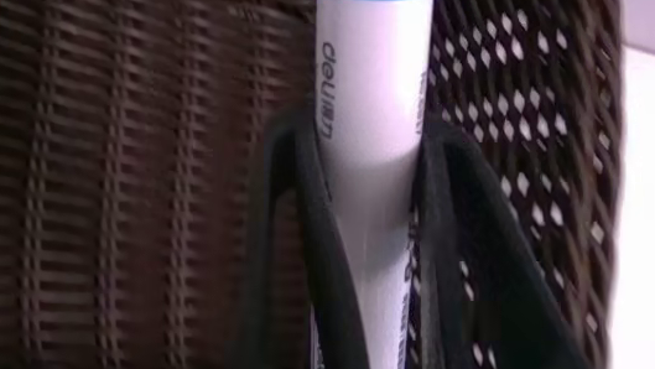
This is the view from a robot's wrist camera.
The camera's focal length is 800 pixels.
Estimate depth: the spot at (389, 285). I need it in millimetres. 132 mm.
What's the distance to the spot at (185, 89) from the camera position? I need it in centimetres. Roughly 26.0 cm.
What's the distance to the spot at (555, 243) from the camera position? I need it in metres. Somewhere near 0.204 m.
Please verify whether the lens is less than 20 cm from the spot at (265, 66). no
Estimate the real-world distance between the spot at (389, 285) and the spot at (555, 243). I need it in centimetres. I get 8.6 cm.
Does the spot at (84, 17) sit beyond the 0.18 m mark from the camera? yes
